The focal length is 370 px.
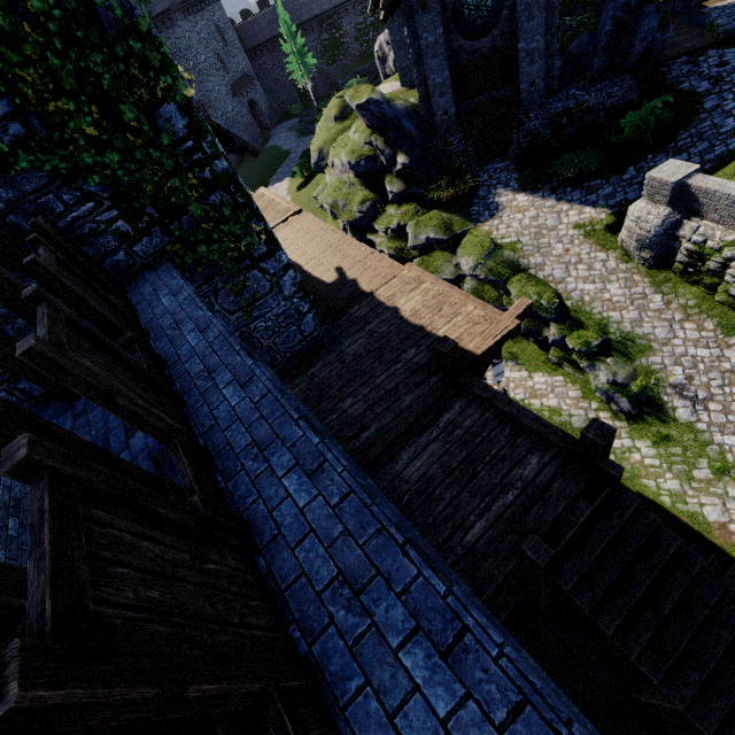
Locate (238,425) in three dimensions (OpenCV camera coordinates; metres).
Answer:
(-1.28, 0.57, 3.64)

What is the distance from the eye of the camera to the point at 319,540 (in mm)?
2641

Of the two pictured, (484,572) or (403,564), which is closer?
(403,564)

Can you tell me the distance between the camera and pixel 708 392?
1110 centimetres

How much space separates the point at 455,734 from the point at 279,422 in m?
2.46

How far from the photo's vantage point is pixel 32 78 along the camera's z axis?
5051 millimetres

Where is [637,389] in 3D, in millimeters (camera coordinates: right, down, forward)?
(8688, 719, 11805)

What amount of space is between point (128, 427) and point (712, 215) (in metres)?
16.3

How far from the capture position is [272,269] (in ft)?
27.7

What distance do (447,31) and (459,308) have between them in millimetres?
14170

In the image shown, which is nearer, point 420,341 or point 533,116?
point 420,341

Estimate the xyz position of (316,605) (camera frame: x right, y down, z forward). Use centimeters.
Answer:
(-33, 155, 238)

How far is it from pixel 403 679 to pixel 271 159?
157 ft

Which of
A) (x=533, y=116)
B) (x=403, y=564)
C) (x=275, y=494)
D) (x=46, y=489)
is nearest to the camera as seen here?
(x=46, y=489)

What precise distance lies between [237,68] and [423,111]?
41.9 metres

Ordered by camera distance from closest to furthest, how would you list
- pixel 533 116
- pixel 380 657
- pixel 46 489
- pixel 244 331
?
1. pixel 46 489
2. pixel 380 657
3. pixel 244 331
4. pixel 533 116

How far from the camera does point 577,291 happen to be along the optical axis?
1375cm

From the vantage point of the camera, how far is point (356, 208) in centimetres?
2011

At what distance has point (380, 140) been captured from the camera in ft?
61.8

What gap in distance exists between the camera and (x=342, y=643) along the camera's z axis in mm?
2203

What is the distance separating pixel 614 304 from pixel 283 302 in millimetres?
11637

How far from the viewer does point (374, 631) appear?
2.19 metres
